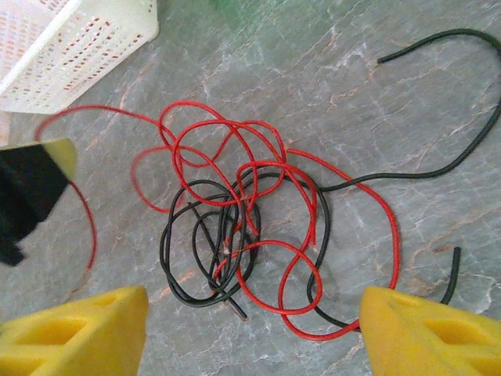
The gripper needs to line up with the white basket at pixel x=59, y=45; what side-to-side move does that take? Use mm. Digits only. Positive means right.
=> -217
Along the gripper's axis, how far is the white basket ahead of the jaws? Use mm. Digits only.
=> 304
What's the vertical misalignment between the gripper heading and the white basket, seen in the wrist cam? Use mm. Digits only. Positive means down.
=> -65
